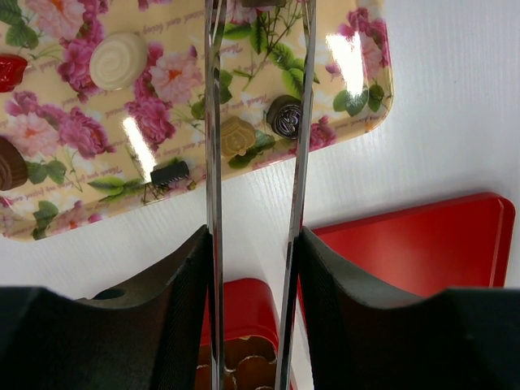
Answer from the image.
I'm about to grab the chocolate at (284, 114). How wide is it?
0.022 m
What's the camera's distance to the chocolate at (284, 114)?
0.206 m
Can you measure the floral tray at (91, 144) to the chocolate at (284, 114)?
0.134 m
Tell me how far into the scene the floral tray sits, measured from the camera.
0.218 m
